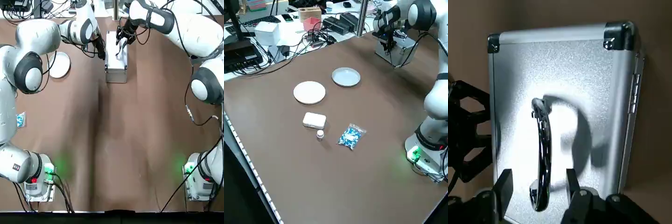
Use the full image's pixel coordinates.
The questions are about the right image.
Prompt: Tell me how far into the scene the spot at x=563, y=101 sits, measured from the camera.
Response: about 7 inches

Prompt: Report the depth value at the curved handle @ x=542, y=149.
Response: about 6 inches

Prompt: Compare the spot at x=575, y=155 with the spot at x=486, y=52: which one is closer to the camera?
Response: the spot at x=575, y=155

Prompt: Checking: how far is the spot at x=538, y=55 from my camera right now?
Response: about 7 inches

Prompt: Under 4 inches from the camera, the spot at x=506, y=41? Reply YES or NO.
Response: NO

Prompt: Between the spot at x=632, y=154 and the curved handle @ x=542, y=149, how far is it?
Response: about 8 inches

